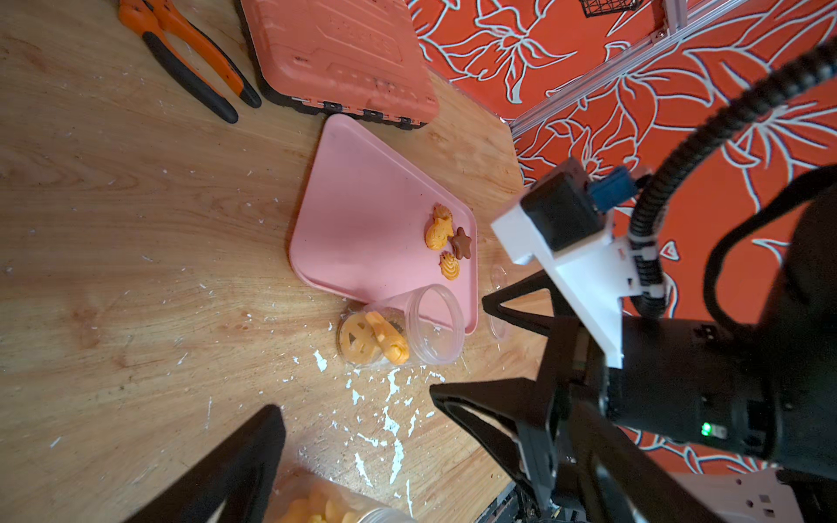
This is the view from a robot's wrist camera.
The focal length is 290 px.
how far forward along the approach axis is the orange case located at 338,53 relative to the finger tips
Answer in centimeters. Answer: The orange case located at 338,53 is 34.3 centimeters ahead.
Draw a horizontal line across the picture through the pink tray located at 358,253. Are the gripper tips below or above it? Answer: The gripper tips appear below the pink tray located at 358,253 in the picture.
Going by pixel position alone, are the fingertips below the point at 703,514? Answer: No.
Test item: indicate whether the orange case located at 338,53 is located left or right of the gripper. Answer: The answer is left.
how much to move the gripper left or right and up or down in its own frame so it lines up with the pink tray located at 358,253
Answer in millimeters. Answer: You'd move 78 millimeters left and 74 millimeters down.
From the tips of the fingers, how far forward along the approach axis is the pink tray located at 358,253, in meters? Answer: Still 0.257 meters.
